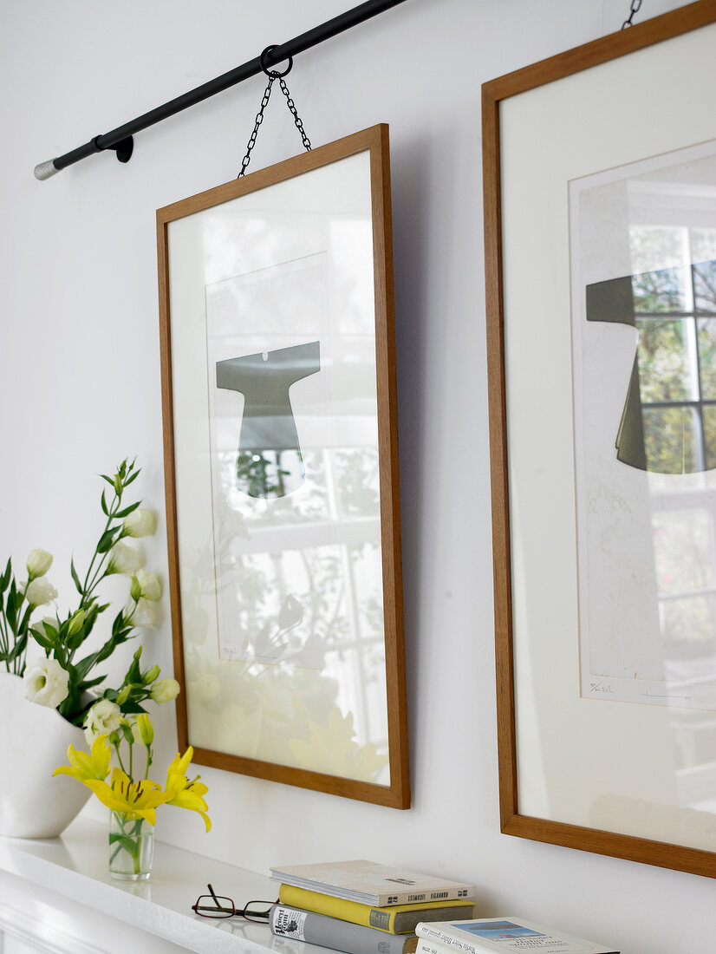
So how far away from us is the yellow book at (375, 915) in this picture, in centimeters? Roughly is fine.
144 cm
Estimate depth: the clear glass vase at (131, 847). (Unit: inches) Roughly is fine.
69 in
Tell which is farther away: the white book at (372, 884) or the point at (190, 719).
the point at (190, 719)
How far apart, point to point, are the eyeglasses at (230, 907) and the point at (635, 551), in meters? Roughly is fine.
0.66 m
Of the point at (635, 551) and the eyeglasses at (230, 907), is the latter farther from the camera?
yes
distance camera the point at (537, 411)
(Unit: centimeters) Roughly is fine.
147 cm
